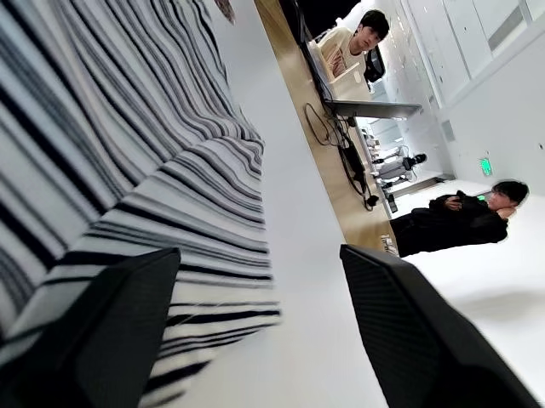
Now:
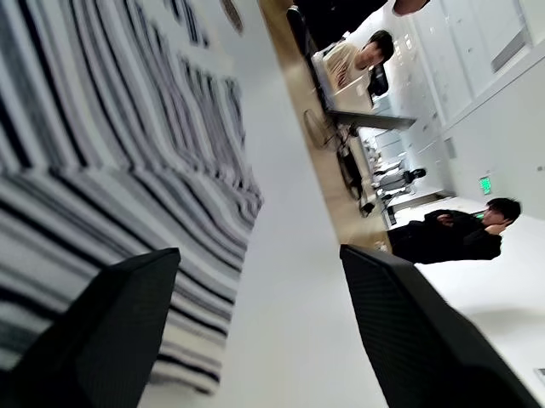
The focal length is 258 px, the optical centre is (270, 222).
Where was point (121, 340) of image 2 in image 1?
on the gripper
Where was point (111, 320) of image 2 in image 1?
on the gripper
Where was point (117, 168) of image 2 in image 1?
moved
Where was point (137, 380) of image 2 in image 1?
on the gripper
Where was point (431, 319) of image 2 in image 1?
on the gripper
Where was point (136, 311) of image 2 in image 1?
on the gripper
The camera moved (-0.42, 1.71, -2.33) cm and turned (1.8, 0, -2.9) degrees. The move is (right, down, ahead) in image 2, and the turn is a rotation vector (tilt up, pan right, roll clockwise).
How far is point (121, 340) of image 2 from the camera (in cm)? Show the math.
In image 1: it moves with the camera, so can't triangulate
Depth by eye ≈ 6.4 cm
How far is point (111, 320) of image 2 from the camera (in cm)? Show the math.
In image 1: it moves with the camera, so can't triangulate
Depth by eye ≈ 6.0 cm
